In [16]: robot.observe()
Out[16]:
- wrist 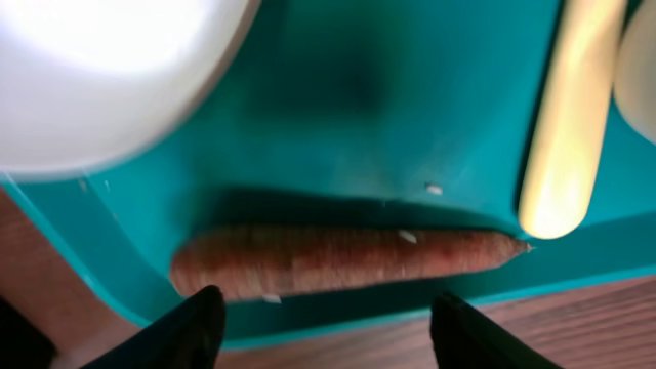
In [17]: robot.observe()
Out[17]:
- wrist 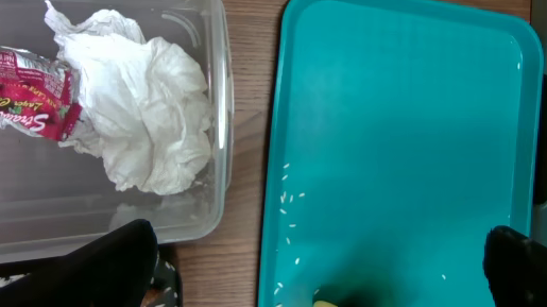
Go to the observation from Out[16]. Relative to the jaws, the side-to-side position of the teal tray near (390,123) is 0.02 m right.
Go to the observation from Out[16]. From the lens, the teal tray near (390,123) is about 0.11 m away.
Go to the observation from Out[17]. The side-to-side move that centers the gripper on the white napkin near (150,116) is 0.14 m left.
